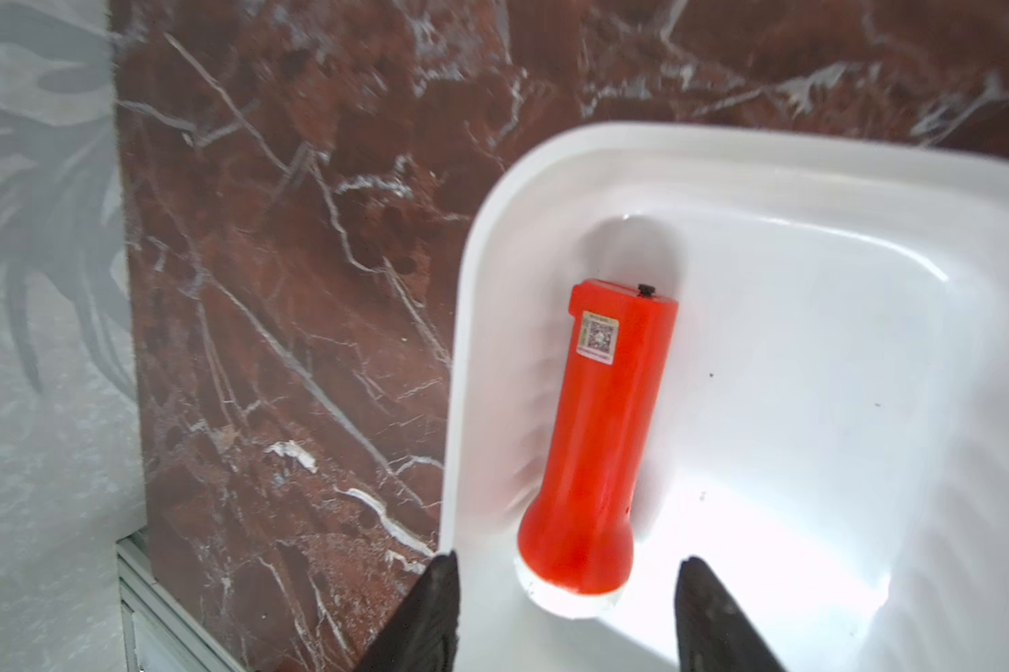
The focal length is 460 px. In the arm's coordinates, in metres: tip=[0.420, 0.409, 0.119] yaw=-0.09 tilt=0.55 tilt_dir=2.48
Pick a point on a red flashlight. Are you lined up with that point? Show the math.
Red flashlight: at (575, 530)
Going straight down, the gripper lands at: (685, 406)
Offset right in the image ≈ -0.030 m
Offset up in the image ≈ -0.039 m
Image right, in the arm's axes = (cos(yaw), sin(yaw)) = (cos(-0.09), sin(-0.09)) = (0.996, -0.090)
Image up, in the arm's axes = (-sin(yaw), cos(yaw)) = (0.090, 0.996)
Move = offset right * image right + offset up * image up = -0.030 * (0.996, -0.090) + (-0.039) * (0.090, 0.996) = (-0.033, -0.036) m
New position = tip + move = (0.420, 0.409) + (-0.033, -0.036) = (0.387, 0.373) m
Distance to move = sqrt((-0.033)^2 + (-0.036)^2) = 0.049 m
Lined up (within 0.02 m)? 0.049 >= 0.02, so no
